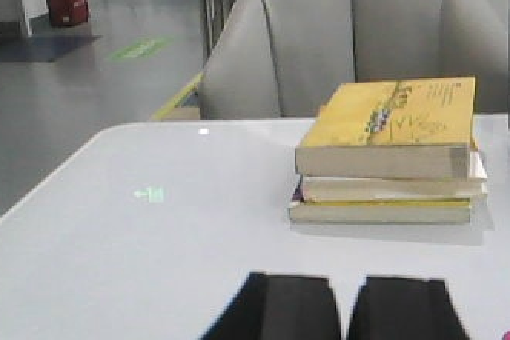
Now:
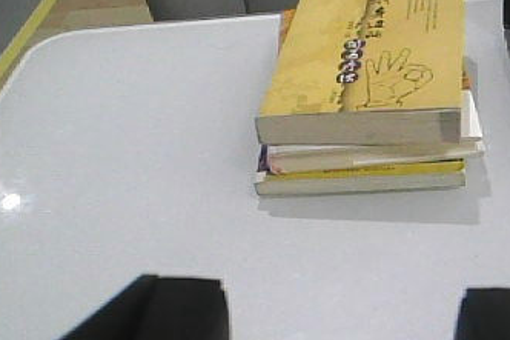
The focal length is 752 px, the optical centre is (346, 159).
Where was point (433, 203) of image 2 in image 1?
[443, 232]
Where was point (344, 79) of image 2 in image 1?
[372, 130]
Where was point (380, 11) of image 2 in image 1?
[404, 95]
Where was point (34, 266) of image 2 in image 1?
[92, 256]
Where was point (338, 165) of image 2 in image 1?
[362, 196]
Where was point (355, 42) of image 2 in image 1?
[382, 111]
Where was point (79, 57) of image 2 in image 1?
[141, 138]
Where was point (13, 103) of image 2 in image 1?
[82, 162]
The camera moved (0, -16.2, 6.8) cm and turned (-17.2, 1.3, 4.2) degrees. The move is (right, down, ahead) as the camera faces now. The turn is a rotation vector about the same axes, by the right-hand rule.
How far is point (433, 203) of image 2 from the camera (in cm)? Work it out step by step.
In image 1: (443, 232)
Lens distortion: small
Corrected for the turn = (443, 232) rotated by (17.2, -1.3, -4.2) degrees = (424, -3)
Shift in y = -3 - 203 = -206 px
Pixels from centre = -3 - 159 = -162 px
Depth = (focal length * move down - pixels from centre * move ahead) / shift = (752 * (-16.2) - (-162) * 6.8) / (-206) = (-12182.4 - (-1101.6)) / (-206) = -11080.8 / (-206) = 53.8 cm
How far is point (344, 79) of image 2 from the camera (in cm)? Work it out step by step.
In image 1: (372, 130)
Lens distortion: small
Corrected for the turn = (372, 130) rotated by (17.2, -1.3, -4.2) degrees = (345, -107)
Shift in y = -107 - 79 = -186 px
Pixels from centre = -107 - 159 = -266 px
Depth = (focal length * move down - pixels from centre * move ahead) / shift = (752 * (-16.2) - (-266) * 6.8) / (-186) = (-12182.4 - (-1808.8)) / (-186) = -10373.6 / (-186) = 55.8 cm
